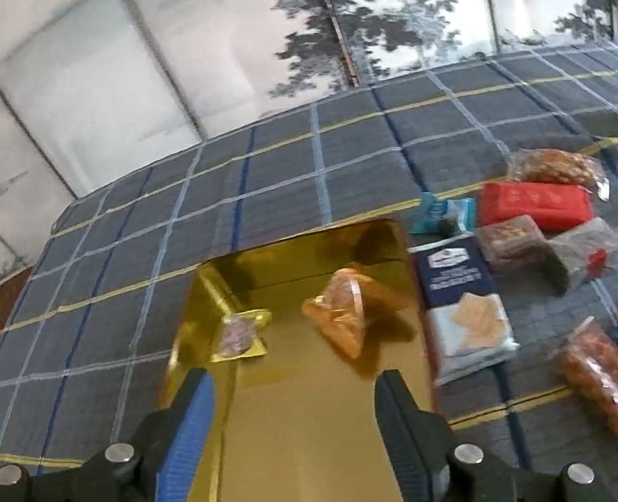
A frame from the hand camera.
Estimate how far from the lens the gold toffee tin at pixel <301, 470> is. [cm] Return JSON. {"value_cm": 22.6}
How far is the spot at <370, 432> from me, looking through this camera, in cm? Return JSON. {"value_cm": 23.1}
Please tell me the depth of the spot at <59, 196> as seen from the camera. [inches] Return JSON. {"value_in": 46.0}
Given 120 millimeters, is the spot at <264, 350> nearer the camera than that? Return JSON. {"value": false}
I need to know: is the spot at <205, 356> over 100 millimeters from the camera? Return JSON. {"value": true}
